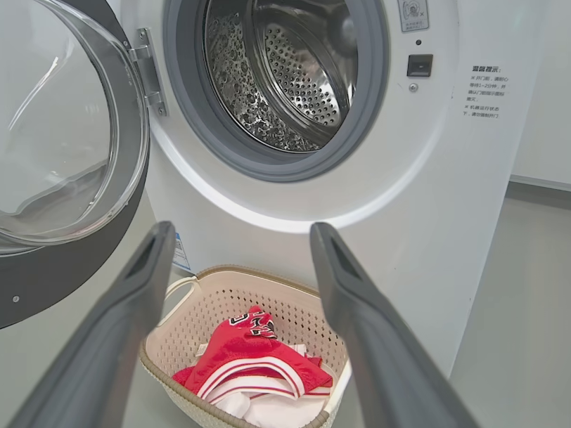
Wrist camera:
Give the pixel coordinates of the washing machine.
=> 412,180
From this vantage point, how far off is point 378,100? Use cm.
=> 38.8 centimetres
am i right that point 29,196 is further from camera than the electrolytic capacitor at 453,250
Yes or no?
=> not in this picture
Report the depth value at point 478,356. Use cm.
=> 61.7 centimetres
